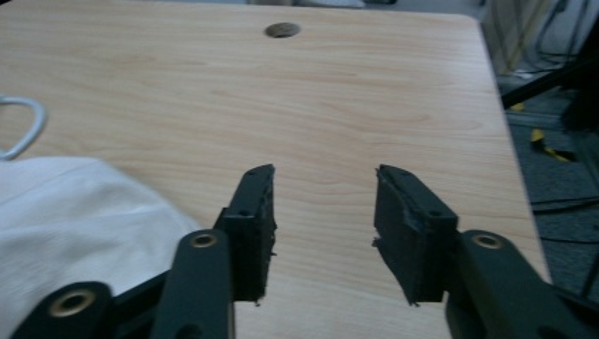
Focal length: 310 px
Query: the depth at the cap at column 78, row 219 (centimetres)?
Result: 18.2 cm
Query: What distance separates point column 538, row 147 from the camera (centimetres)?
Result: 116.5 cm
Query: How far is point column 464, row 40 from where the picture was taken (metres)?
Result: 0.366 m
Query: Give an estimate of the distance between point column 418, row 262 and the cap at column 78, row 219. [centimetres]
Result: 19.4 cm
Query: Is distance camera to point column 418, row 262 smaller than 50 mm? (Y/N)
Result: N
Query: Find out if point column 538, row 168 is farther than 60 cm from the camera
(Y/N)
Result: Y
